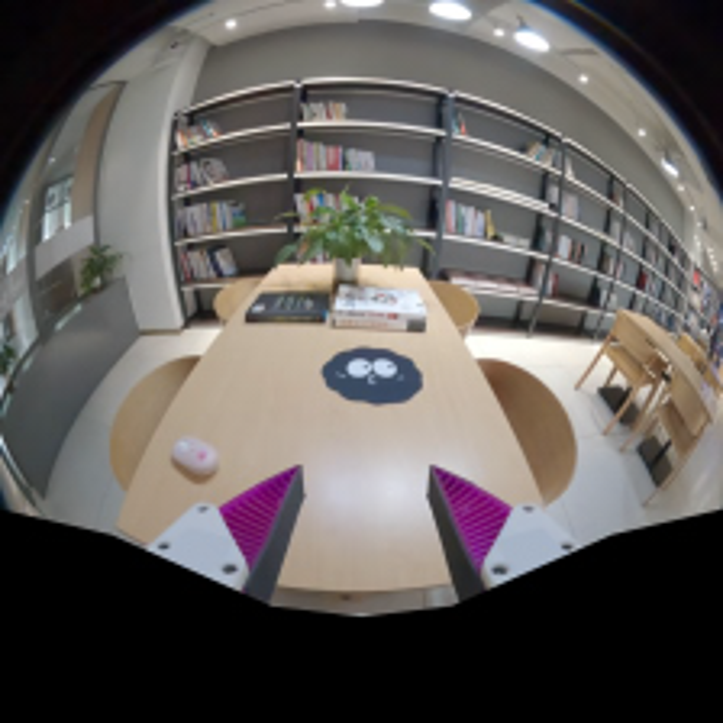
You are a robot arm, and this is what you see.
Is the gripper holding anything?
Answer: No, its jaws are open and empty.
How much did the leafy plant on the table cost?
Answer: Can't tell from the photo.
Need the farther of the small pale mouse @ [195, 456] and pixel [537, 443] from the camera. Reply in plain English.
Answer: The farther one is pixel [537, 443].
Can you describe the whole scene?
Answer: A light wooden table stands in a library-like room, with chairs around it and tall bookshelves behind it. On the table are a pale mouse, a dark mat with a cartoon face, some books and a leafy plant. More wooden furniture stands on the right.
